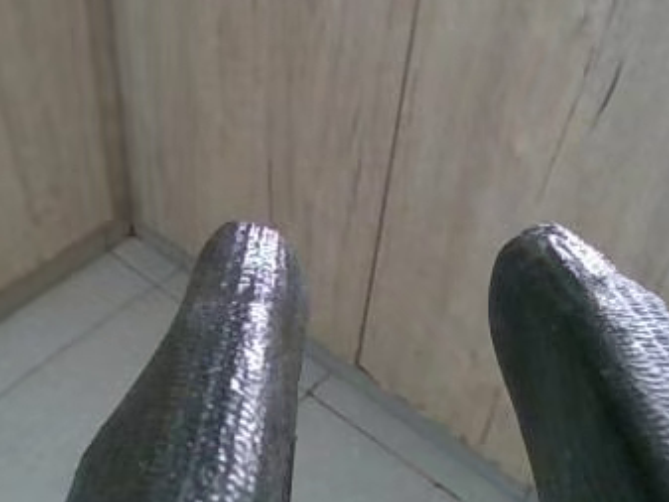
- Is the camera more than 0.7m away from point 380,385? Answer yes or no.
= Yes.
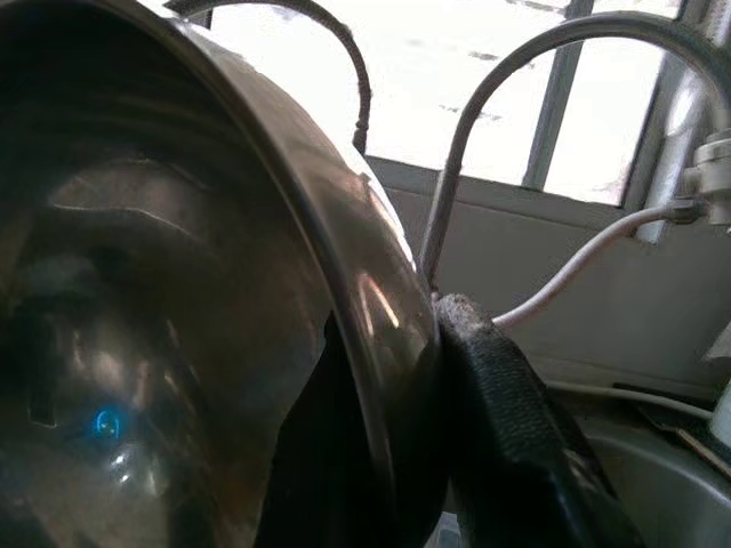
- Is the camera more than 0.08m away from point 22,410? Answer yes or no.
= Yes.
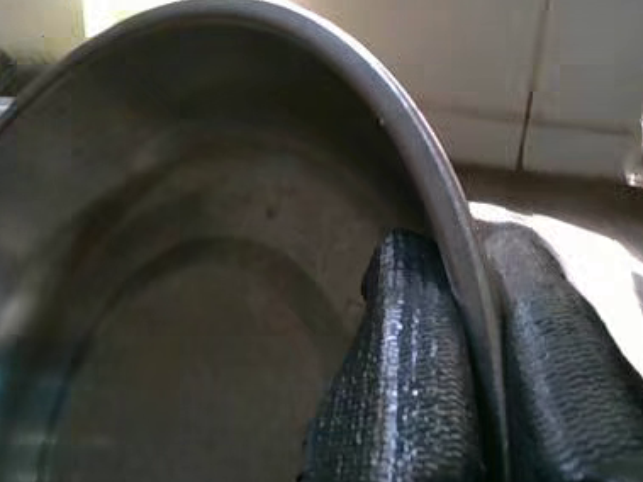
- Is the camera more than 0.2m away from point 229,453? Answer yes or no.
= No.
